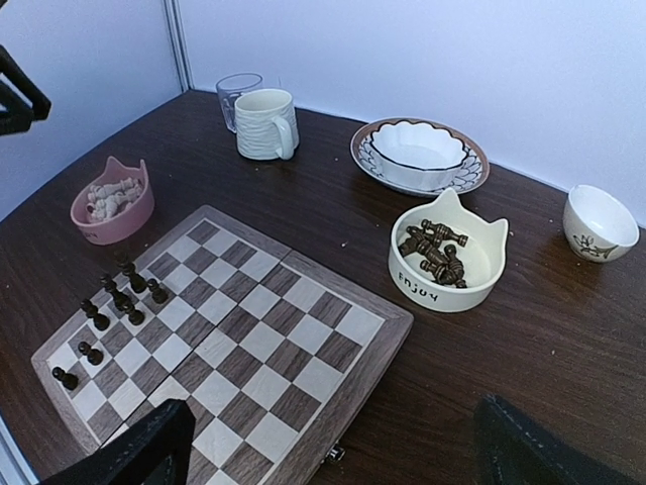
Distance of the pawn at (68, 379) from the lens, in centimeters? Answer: Approx. 23.3 cm.
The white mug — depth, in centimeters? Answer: Approx. 46.8 cm.
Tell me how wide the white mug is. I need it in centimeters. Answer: Approx. 9.3 cm.
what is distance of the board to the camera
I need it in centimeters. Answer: Approx. 28.2 cm.
